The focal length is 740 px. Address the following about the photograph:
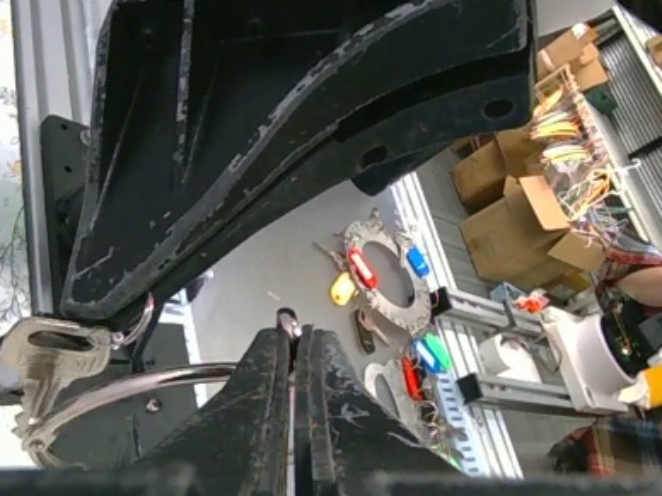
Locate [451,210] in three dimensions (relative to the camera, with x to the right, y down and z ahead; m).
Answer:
(0.541, -0.169, 3.344)

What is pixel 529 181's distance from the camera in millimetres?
3115

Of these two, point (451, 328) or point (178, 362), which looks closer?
point (178, 362)

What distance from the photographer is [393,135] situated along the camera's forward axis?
0.595 ft

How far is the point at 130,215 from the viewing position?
0.17 meters

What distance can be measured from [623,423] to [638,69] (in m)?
3.36

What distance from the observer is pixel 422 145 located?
186 mm

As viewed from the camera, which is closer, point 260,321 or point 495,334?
point 260,321

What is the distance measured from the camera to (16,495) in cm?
3.3

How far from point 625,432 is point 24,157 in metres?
0.86

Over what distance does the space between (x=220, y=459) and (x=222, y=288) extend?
54.4 centimetres

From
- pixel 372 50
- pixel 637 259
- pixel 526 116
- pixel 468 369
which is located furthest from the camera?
pixel 637 259

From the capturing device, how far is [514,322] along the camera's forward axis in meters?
1.00

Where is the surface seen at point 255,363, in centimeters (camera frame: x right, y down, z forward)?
(-1.2, 1.9, 11.8)

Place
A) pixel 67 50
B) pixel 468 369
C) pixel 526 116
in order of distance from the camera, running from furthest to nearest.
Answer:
pixel 468 369
pixel 67 50
pixel 526 116

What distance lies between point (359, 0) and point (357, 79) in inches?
0.78

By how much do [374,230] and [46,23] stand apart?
16.24 inches

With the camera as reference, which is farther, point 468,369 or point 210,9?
point 468,369

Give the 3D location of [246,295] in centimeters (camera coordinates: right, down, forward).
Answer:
(-7.4, 4.2, 63.7)

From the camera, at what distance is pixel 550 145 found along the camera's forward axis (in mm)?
3391

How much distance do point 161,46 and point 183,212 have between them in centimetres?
4.8

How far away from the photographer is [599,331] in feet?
3.44

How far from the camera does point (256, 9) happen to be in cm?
17.3
